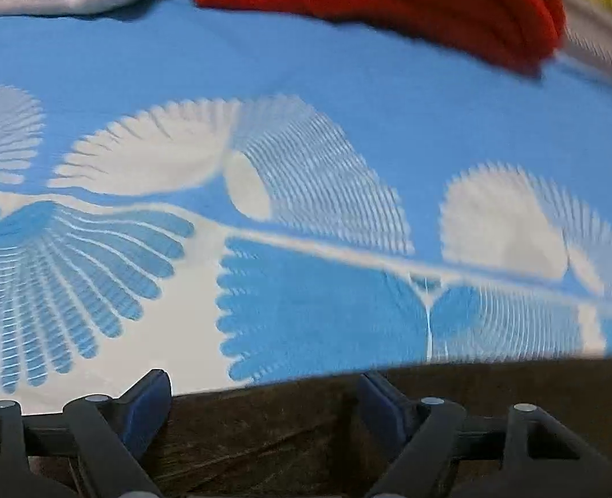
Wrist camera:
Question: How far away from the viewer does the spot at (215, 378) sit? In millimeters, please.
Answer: 207 mm

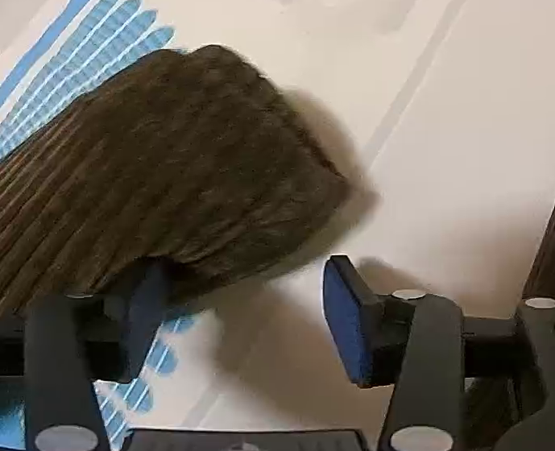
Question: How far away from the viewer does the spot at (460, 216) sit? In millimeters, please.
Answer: 182 mm

